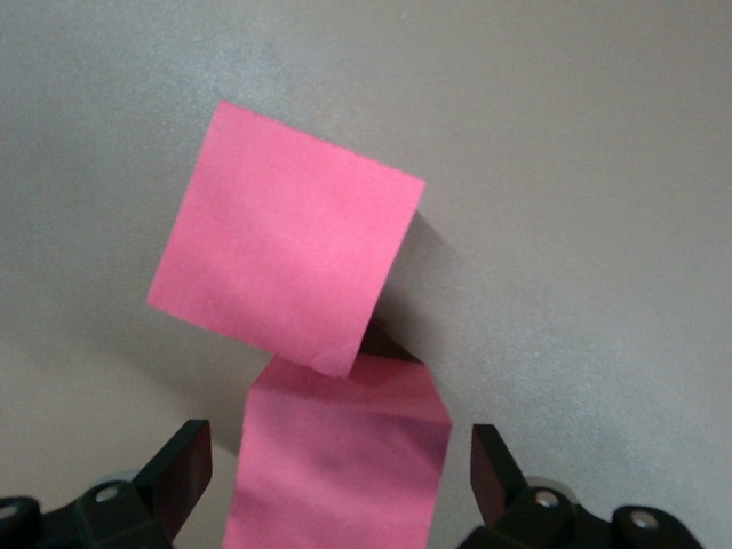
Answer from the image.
How far is the fingertip position from the pale pink block located at (x=341, y=456)? Tell me briefly. Looks like 4.1 cm.
